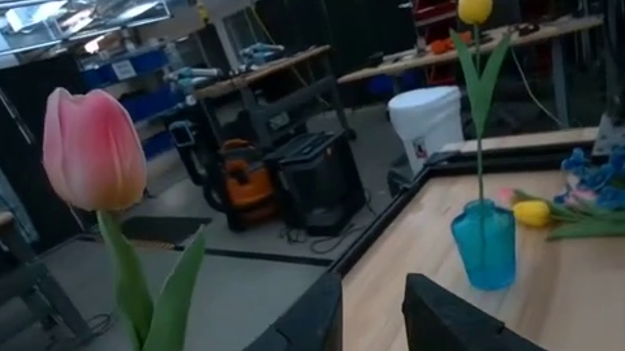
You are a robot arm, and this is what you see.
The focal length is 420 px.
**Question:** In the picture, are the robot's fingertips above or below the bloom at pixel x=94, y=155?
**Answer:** Below.

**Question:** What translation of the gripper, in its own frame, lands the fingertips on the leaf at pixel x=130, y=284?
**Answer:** Left 3.8 in / down 1.0 in / forward 2.1 in.

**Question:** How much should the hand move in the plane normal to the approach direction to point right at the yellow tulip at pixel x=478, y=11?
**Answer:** Right 2.8 in / up 3.5 in.

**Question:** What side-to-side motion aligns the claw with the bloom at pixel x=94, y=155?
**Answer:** Left 4.0 in.

